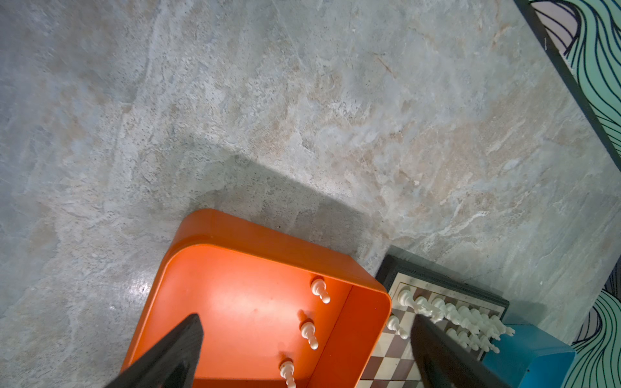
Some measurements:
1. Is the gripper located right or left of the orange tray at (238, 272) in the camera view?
right
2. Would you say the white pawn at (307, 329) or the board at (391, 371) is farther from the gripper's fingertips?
board
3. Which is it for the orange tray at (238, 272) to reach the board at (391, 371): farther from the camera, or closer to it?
farther
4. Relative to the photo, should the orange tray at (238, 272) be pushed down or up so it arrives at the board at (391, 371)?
down
